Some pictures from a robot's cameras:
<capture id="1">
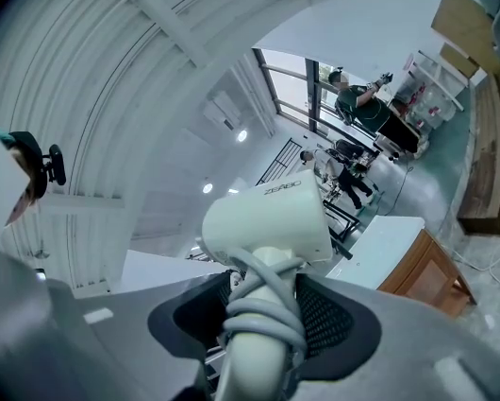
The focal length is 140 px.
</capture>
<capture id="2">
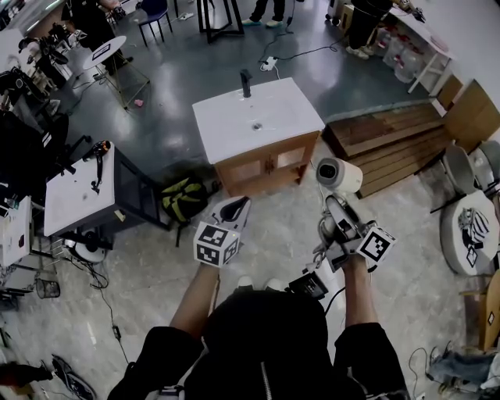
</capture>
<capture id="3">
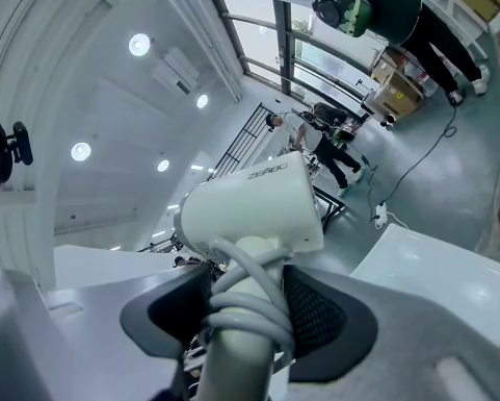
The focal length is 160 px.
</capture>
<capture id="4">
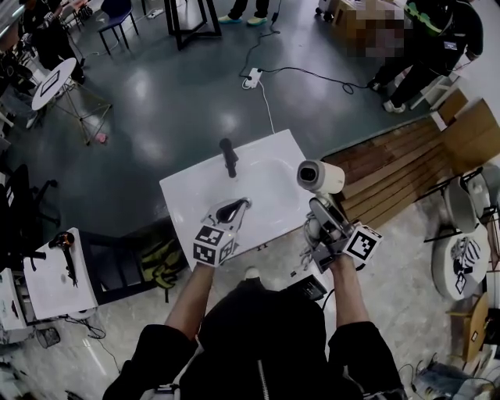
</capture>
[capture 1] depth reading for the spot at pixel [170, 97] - 1.15m.
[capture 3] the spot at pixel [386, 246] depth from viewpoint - 0.35m.
